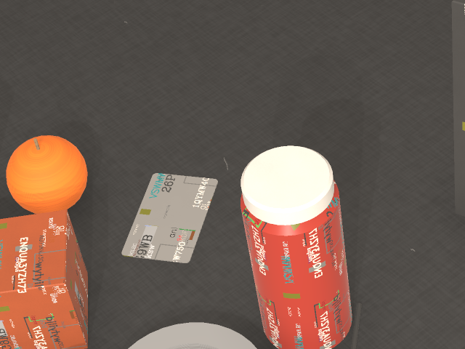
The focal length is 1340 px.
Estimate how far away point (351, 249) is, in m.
0.981
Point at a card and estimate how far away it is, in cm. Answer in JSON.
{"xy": [170, 218], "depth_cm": 102.5}
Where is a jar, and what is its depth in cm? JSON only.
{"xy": [296, 248], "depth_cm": 83.3}
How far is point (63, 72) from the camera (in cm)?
116.2
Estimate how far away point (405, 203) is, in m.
1.005
